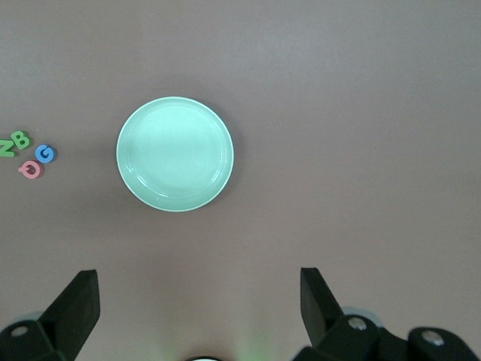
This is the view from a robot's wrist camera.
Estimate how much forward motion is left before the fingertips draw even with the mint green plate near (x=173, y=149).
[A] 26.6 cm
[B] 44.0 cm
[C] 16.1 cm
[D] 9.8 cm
B
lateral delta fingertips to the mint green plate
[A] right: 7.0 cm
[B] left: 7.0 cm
B
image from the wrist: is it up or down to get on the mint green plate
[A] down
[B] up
B
